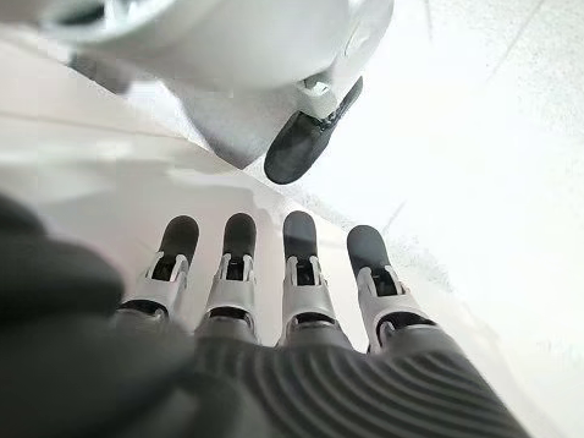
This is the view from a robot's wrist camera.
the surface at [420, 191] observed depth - 52cm.
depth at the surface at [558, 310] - 52cm.
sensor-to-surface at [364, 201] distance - 52cm.
